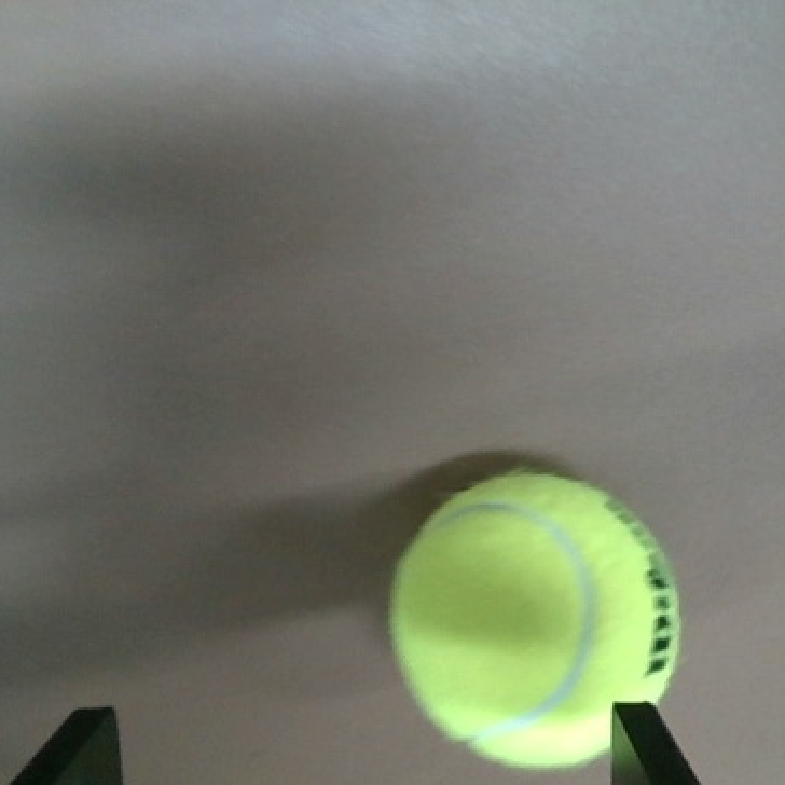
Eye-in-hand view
In the wrist view, how should the gripper be shifted to sit in line with the yellow-green tennis ball? Give it in mm. -> Right: 35 mm; up: 21 mm.
How far forward, along the gripper's axis, is the yellow-green tennis ball from the tips of the jaws? Give it in mm. -> Roughly 15 mm.
